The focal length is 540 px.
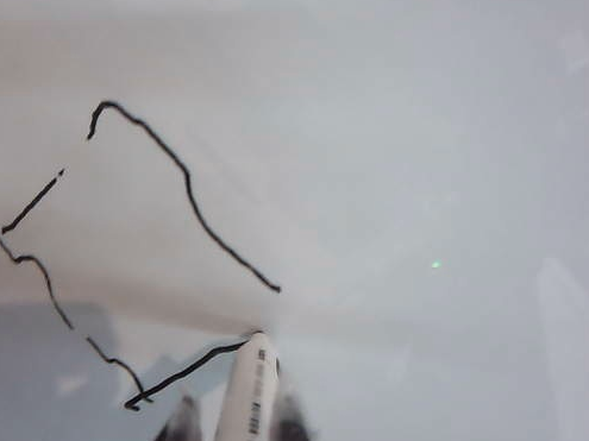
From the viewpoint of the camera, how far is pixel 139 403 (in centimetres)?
22.2

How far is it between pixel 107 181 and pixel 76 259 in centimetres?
3.8

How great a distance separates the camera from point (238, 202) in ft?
0.60

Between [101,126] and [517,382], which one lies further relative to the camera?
[101,126]

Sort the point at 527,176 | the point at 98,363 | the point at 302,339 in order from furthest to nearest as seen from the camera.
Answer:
1. the point at 98,363
2. the point at 302,339
3. the point at 527,176

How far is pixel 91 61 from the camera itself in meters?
0.19

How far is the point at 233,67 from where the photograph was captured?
17.3cm

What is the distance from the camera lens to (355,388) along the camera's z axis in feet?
0.61

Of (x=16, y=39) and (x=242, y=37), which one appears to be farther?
(x=16, y=39)

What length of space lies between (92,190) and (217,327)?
71 mm

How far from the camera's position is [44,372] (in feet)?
0.78

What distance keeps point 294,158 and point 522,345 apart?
8.8 cm

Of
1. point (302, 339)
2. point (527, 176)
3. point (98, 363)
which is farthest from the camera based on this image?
point (98, 363)

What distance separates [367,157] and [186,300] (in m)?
0.09

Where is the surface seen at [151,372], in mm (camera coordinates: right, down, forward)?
(-56, 60, 216)

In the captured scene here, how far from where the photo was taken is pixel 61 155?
0.682 ft

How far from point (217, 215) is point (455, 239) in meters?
0.08

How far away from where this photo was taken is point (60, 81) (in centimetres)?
19.9

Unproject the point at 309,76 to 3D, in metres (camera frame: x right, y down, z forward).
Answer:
(0.005, -0.044, 0.164)

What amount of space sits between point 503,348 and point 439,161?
0.06m

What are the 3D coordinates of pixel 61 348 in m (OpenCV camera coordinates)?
(-0.099, 0.054, 0.232)

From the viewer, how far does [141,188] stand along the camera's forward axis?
19.8 centimetres

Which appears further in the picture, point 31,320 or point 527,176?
point 31,320
